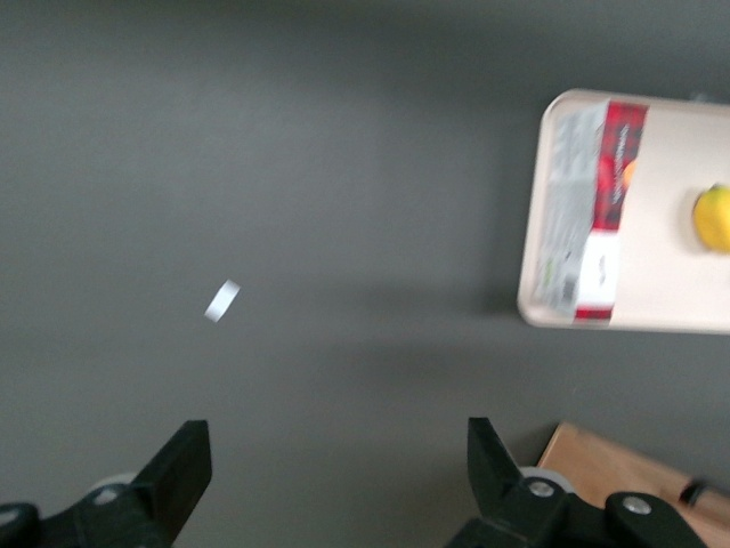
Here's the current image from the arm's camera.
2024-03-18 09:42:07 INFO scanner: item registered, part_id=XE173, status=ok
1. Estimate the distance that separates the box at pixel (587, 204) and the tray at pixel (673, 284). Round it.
0.23 m
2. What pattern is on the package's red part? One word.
Plaid
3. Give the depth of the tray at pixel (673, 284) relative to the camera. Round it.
0.55 m
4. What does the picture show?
Black gripper fingers are over a plain grey surface with a small white strip on it, a cream tray holding a red and white package and a yellow fruit-like object, and a wooden item in the corner.
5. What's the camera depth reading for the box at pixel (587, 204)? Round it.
0.43 m
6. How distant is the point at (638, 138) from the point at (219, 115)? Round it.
0.41 m
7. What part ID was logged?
The logged part ID is XE173.
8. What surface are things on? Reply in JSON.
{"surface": "plain dark grey surface"}
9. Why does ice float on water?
Ice floats because it is less dense than liquid water.
